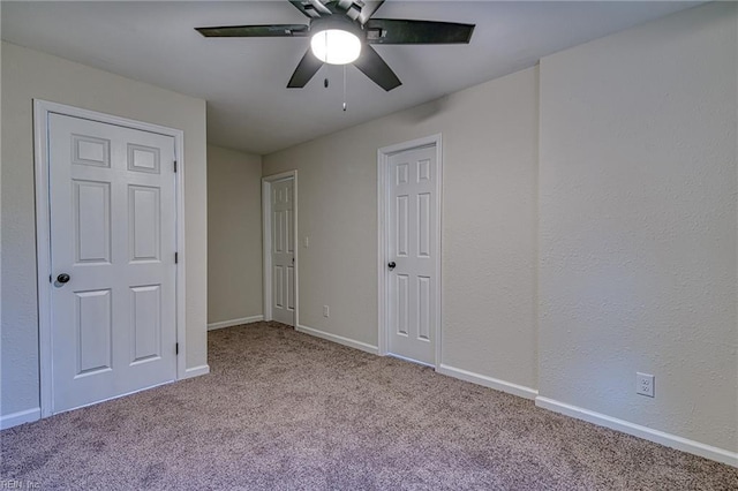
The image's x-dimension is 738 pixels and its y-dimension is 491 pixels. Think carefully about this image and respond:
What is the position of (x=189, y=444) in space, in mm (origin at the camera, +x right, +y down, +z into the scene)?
(-1005, 1115, 1977)

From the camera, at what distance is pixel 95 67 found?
2.44m

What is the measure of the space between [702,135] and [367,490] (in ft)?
8.03

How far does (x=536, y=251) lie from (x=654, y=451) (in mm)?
1260

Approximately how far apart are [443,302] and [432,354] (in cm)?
53

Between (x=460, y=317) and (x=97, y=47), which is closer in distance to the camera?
(x=97, y=47)

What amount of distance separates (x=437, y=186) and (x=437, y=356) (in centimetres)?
146

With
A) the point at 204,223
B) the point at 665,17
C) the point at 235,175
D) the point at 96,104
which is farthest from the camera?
the point at 235,175

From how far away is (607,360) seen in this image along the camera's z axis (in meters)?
2.14

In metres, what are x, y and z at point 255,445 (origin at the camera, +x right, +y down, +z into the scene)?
(-0.63, 1.12, 1.96)

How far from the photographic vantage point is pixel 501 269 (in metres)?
2.65

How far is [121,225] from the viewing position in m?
2.59

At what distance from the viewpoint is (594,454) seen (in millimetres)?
1867

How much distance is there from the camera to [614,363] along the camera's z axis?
2.11 m

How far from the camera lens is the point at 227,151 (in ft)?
15.2

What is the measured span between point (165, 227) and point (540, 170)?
9.36ft

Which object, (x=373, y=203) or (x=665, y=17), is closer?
(x=665, y=17)

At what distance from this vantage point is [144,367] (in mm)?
2709

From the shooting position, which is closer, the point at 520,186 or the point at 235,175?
the point at 520,186

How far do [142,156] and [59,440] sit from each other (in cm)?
192

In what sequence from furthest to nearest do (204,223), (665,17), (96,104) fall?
(204,223), (96,104), (665,17)

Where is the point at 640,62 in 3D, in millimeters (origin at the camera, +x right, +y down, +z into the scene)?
(1553, -1045, 2016)

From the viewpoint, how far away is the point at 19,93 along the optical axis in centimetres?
218
